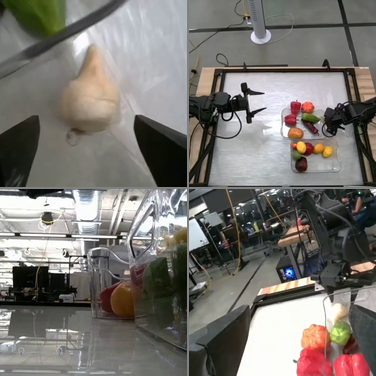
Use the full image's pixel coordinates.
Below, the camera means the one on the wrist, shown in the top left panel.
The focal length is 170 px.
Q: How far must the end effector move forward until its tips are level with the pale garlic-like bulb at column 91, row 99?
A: The pale garlic-like bulb at column 91, row 99: 34mm.
